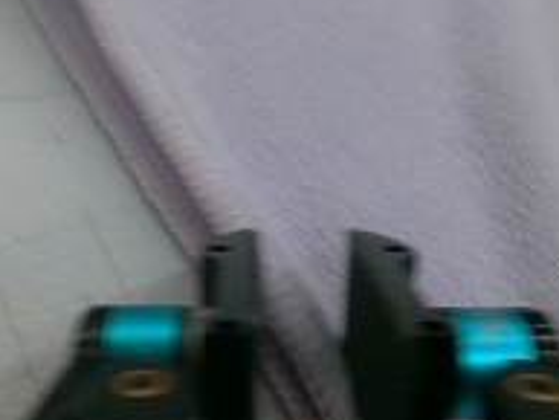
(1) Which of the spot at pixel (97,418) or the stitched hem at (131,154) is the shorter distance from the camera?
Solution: spot at pixel (97,418)
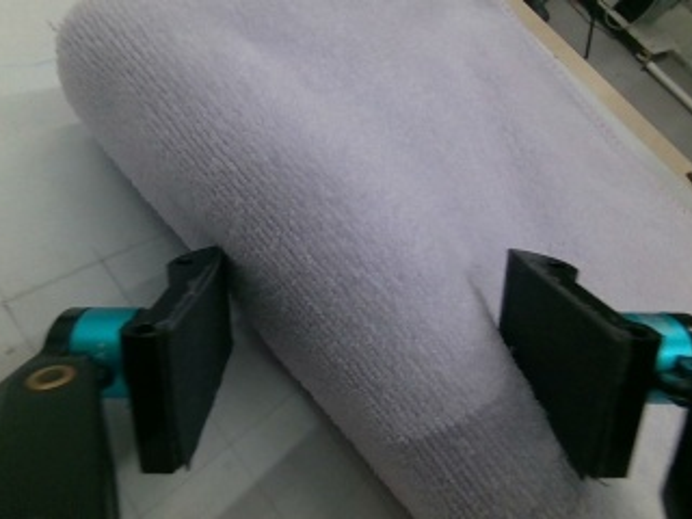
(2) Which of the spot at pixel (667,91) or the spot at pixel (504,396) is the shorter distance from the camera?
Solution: spot at pixel (504,396)
